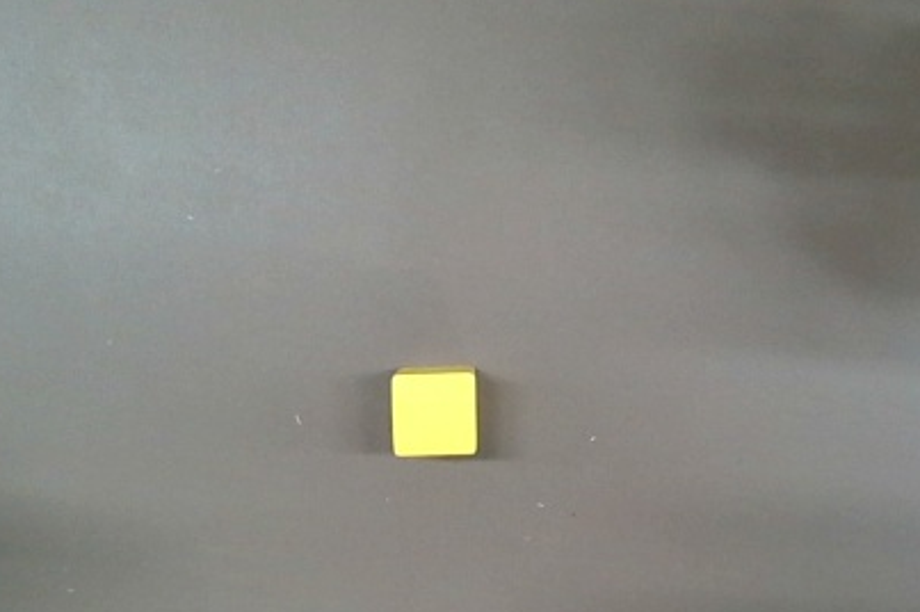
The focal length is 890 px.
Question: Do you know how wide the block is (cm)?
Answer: approximately 5.0 cm

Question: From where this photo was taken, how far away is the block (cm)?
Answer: approximately 52.5 cm

